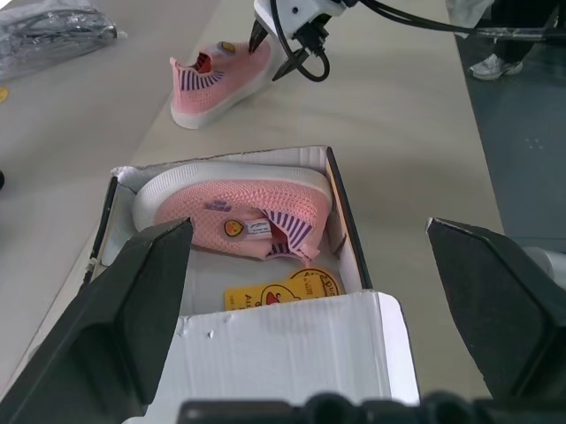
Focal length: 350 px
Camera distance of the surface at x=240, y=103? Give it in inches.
Around 16.4 inches.
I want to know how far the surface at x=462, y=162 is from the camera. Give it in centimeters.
It's 35.0 centimeters away.
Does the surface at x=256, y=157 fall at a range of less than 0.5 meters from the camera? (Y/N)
Y
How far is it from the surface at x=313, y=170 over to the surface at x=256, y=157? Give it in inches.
About 1.9 inches, straight-line.
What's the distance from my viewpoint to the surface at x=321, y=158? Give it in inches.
I'd estimate 11.0 inches.
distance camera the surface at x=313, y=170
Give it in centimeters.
28.5 centimeters, roughly.
